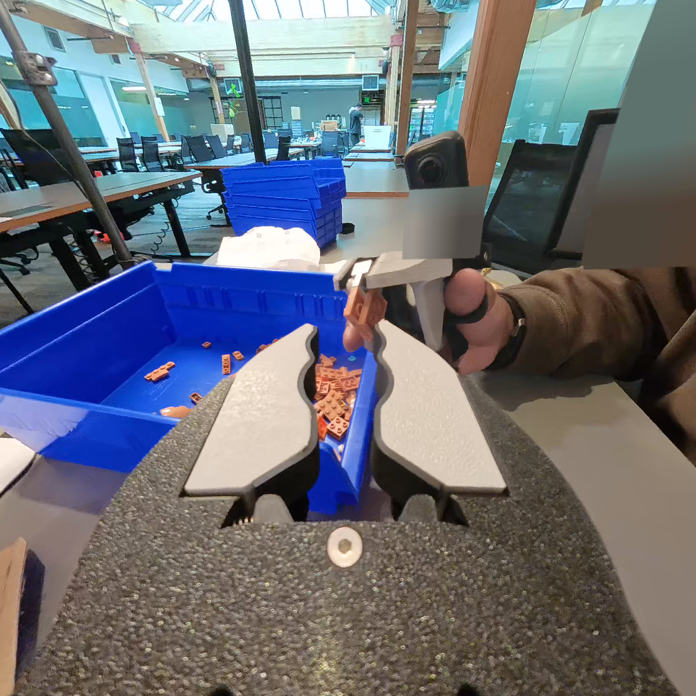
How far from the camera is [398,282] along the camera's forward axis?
13.9 centimetres

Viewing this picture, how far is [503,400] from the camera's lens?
30.3 centimetres

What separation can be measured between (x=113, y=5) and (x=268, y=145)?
3.368m

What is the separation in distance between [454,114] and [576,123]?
274.7 centimetres

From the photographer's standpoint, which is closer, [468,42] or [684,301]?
[684,301]

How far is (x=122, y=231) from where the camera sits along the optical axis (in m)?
2.434

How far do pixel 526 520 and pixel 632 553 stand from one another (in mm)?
231

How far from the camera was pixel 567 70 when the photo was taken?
2.718 m

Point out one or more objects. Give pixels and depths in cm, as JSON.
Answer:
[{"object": "brown sleeve", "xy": [587, 320], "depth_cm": 29.1}, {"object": "blue bin", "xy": [86, 361], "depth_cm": 28.6}, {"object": "grey table", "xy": [587, 452], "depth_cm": 25.5}, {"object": "crumpled white bag", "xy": [271, 244], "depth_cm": 61.2}]

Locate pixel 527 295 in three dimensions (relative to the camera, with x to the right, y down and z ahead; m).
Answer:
(0.170, -0.049, 0.277)

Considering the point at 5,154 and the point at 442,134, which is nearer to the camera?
the point at 442,134

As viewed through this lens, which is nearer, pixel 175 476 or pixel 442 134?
pixel 175 476

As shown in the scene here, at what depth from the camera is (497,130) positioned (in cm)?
133.7

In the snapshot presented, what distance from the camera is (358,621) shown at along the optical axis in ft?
0.137

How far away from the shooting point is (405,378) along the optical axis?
0.093 metres

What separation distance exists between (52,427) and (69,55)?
26.546 feet

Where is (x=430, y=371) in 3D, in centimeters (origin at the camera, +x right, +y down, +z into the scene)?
(2.7, 0.8, 9.6)

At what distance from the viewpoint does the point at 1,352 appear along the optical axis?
22.8 centimetres
